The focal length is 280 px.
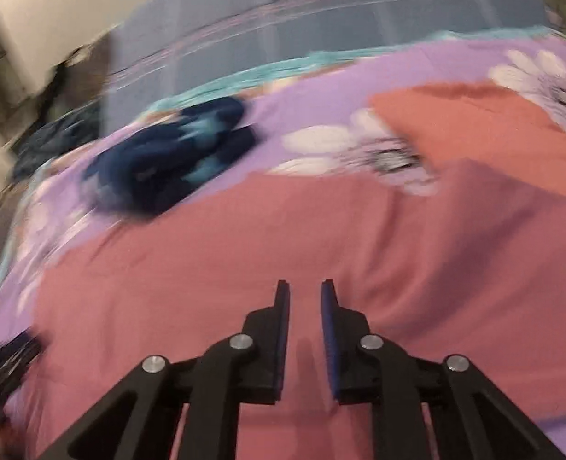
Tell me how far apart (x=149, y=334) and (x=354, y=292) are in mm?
151

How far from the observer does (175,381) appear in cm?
7.0

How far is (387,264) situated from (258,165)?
173 millimetres

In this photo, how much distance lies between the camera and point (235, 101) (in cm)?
34.9

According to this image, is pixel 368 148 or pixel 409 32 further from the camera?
pixel 409 32

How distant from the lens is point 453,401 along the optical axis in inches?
2.08

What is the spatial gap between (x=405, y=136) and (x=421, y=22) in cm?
57.6

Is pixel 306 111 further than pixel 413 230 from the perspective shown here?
Yes

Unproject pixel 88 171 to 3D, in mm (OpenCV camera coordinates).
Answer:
(-350, -97, 411)

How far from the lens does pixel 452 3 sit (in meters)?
0.462

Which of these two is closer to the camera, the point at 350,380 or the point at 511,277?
the point at 350,380

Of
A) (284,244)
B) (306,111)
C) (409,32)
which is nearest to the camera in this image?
(284,244)

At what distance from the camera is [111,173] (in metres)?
0.283

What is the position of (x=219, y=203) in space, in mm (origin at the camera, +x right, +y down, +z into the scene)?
(-56, -23, 245)

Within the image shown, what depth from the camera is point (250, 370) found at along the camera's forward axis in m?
0.074

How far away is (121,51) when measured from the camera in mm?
746

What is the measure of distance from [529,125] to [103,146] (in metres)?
0.794

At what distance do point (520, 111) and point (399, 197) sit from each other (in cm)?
21.3

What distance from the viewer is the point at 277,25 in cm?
59.8

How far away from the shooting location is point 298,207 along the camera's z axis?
0.203 meters

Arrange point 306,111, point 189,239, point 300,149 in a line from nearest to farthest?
point 189,239, point 300,149, point 306,111

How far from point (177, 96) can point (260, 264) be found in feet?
2.296

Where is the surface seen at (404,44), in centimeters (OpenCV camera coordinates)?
(29.6, -46.0, 54.4)
